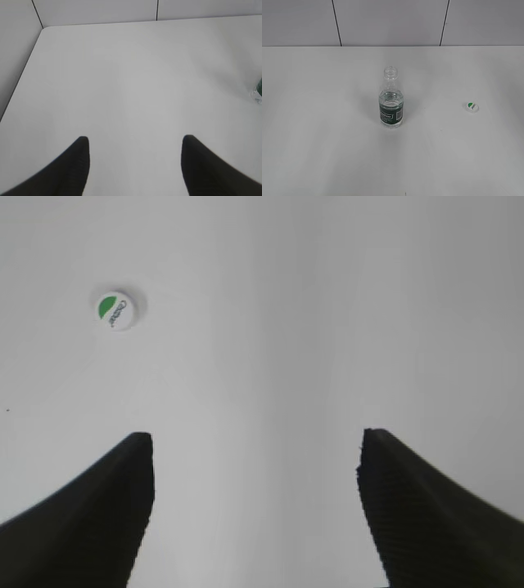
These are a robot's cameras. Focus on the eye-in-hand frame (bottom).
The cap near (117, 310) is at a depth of 0.312 metres.
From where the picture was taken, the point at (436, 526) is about 0.076 metres away.
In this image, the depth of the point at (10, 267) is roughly 0.310 metres.
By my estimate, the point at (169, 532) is 0.334 metres from the camera.
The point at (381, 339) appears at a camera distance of 0.328 metres.
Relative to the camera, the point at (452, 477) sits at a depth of 0.341 metres.
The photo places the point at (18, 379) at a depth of 0.318 metres.
